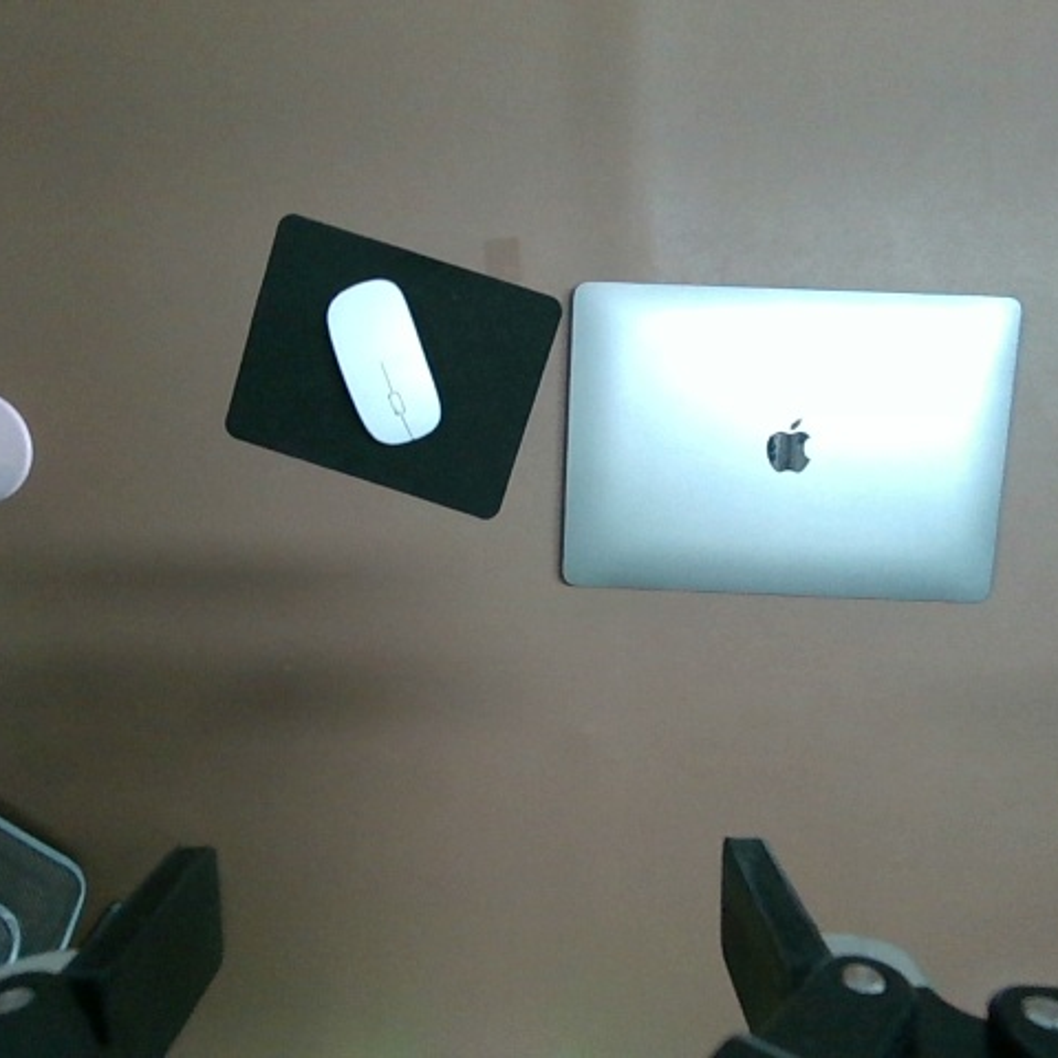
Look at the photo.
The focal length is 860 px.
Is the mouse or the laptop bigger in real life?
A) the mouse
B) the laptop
B
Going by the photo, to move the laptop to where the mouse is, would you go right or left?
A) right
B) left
B
